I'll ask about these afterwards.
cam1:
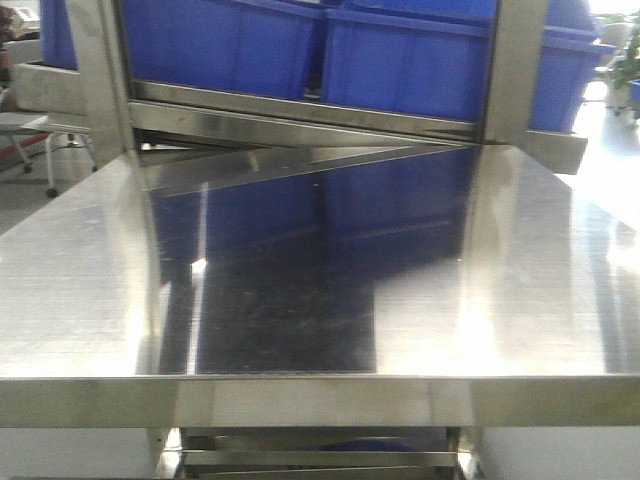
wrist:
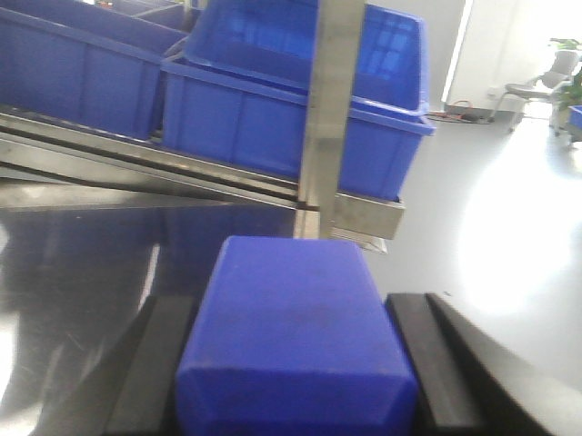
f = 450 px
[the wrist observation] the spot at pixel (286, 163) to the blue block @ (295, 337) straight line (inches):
29
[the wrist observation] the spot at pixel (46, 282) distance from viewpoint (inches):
20
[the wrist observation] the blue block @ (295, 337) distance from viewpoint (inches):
3
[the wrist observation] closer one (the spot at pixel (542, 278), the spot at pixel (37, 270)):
spot at pixel (37, 270)
